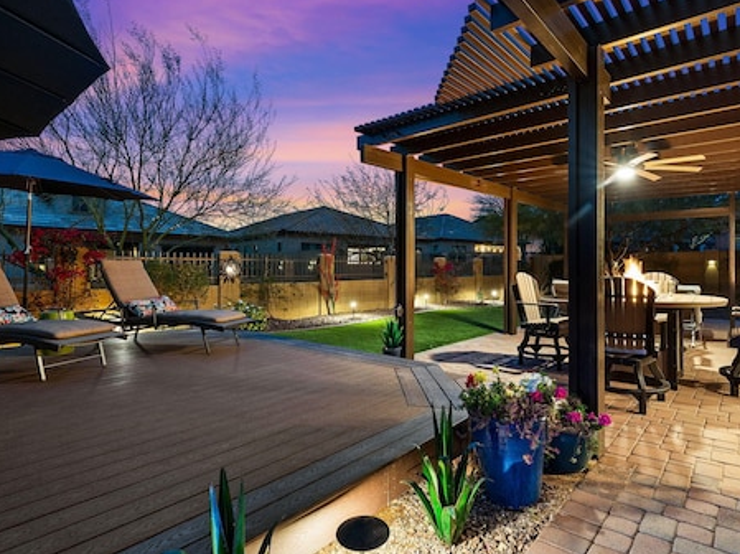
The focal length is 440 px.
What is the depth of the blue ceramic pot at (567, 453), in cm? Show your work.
Endpoints: (546, 455), (590, 455)
Physical size ≈ 27.9 cm
Size in pixels = 590 - 546 = 44 px
Distance = focal length × physical size / size in pixels = 440 × 27.9 / 44 = 279.0 cm
